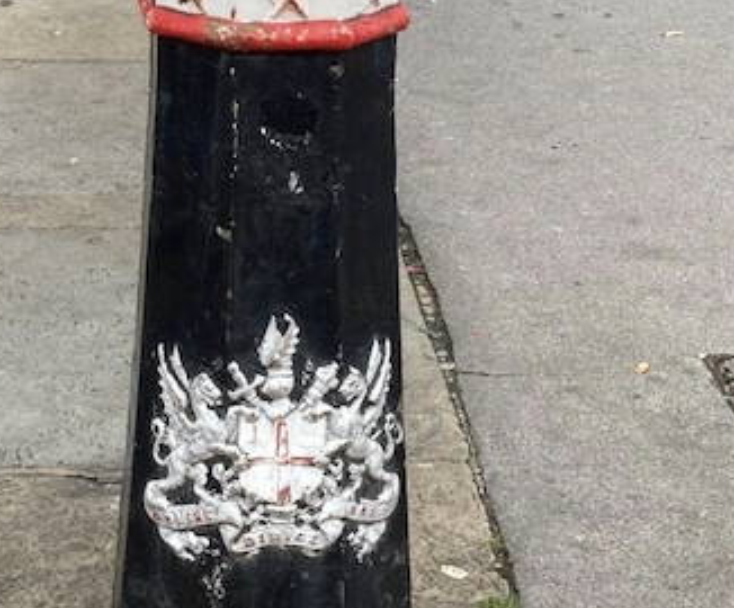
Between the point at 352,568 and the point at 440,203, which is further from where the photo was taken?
the point at 440,203

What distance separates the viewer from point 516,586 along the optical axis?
3047 millimetres

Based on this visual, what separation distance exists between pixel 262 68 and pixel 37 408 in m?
1.53

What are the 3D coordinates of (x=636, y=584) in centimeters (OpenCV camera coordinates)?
(45, 47, 307)

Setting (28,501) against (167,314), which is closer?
(167,314)

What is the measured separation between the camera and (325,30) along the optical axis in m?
2.11

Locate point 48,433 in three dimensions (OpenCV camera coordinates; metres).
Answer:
(-0.60, 0.24, 3.40)

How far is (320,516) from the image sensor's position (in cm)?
236

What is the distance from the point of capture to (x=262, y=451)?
2299 millimetres

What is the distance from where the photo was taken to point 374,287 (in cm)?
234

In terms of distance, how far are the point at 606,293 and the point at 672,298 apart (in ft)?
0.47

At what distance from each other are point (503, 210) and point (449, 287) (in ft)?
1.57

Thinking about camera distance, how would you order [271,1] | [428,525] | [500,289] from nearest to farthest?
[271,1] < [428,525] < [500,289]

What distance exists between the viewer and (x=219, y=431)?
230 centimetres

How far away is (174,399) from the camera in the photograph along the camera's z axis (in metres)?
2.32

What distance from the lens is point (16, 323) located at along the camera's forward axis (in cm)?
381

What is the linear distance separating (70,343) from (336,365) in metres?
1.54

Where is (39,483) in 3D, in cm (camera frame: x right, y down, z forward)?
(-59, 32, 324)

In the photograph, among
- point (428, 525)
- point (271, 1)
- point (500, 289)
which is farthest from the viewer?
point (500, 289)

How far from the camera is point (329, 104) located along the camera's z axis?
2.17 meters

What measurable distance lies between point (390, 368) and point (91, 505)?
38.0 inches

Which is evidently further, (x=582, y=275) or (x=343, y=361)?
(x=582, y=275)

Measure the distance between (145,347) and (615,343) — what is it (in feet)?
5.66
